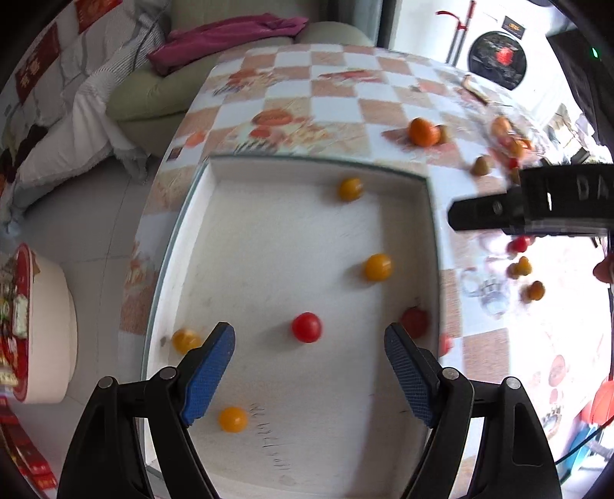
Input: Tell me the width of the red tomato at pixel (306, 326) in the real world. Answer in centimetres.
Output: 2.2cm
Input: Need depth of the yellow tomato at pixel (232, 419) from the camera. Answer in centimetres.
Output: 13.2cm
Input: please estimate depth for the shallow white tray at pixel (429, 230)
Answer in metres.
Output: 0.171m
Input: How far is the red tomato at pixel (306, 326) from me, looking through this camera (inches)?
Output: 6.2in
